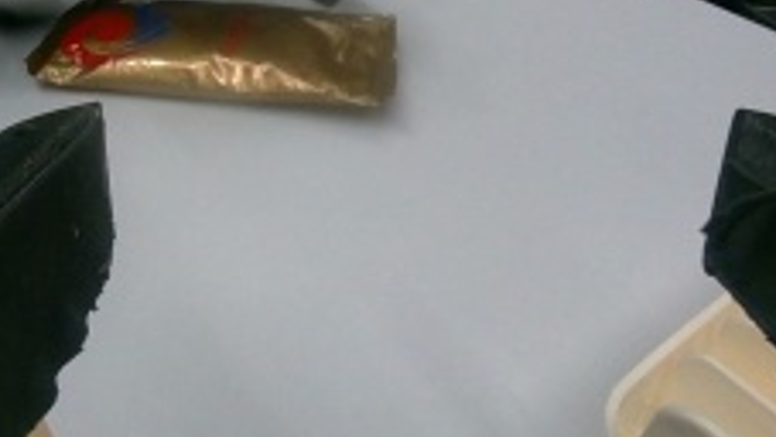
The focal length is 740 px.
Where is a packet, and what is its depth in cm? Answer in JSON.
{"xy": [227, 52], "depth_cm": 39.8}
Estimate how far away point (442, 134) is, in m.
0.39
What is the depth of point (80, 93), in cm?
40.3
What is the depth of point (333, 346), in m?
0.28
